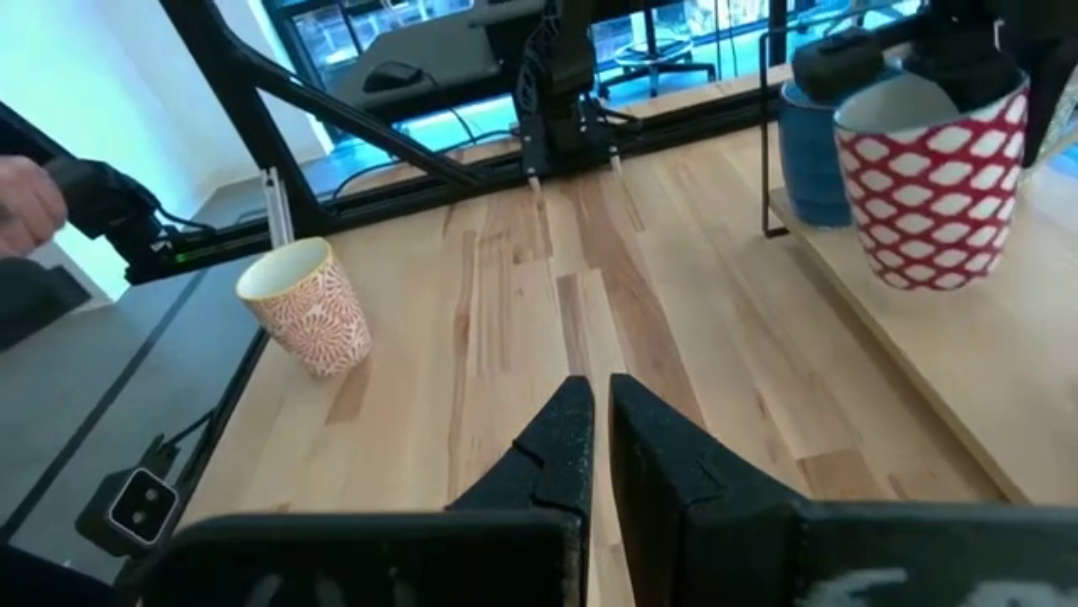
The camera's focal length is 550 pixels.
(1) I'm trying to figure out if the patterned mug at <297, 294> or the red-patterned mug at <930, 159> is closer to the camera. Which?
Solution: The red-patterned mug.
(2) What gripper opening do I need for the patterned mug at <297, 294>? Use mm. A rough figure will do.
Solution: Approximately 76 mm.
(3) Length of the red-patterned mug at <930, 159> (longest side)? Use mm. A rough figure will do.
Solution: It comes to about 116 mm.
